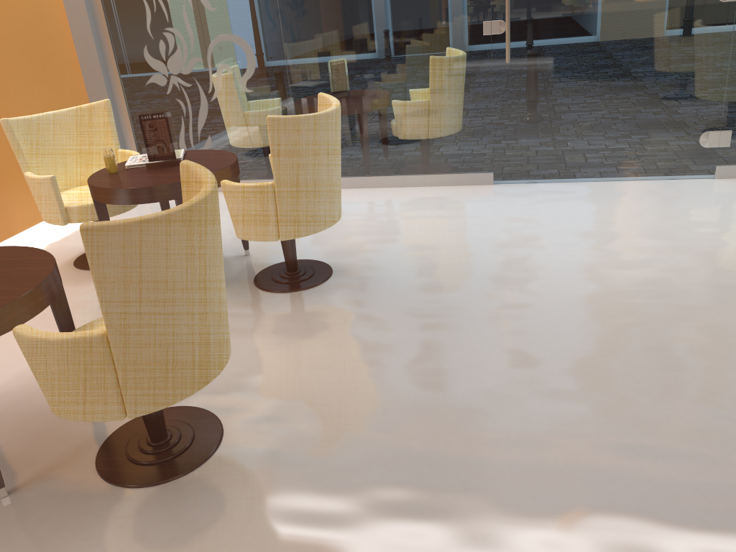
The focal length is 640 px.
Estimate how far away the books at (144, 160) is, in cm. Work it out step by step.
Endpoints: (125, 163), (183, 155)
Actual size ~ 36.9 cm
Size in pixels = sqrt((183 - 125)**2 + (163 - 155)**2) = 59 px
Distance = focal length * actual size / size in pixels = 640 * 36.9 / 59 = 400.3 cm
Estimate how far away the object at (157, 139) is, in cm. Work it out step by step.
Endpoints: (153, 112), (161, 162)
Actual size ~ 29.6 cm
Size in pixels = sqrt((161 - 153)**2 + (162 - 112)**2) = 51 px
Distance = focal length * actual size / size in pixels = 640 * 29.6 / 51 = 371.5 cm
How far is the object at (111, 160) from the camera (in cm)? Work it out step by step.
Endpoints: (106, 148), (113, 173)
Actual size ~ 15.6 cm
Size in pixels = sqrt((113 - 106)**2 + (173 - 148)**2) = 26 px
Distance = focal length * actual size / size in pixels = 640 * 15.6 / 26 = 384.0 cm
